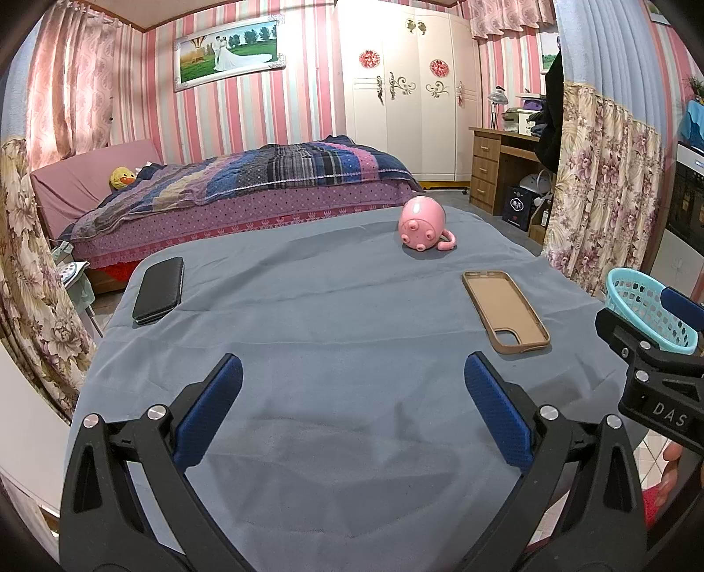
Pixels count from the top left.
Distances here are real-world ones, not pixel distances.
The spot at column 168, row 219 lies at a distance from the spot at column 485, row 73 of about 10.7 feet.
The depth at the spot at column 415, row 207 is 1.4 feet.
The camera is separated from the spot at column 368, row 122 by 7.5 feet.
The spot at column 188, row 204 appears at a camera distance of 3.6 feet.
